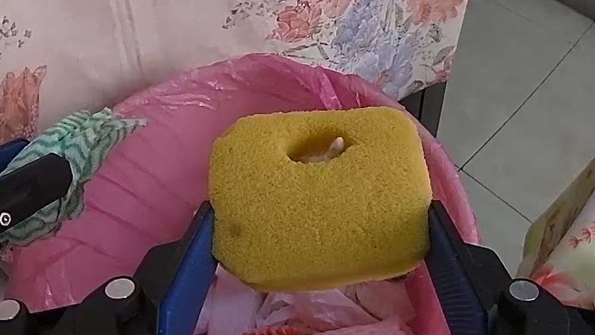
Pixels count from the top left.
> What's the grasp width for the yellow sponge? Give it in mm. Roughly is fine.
Best guess: 62 millimetres.
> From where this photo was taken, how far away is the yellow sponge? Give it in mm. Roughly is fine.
The yellow sponge sits about 107 millimetres away.
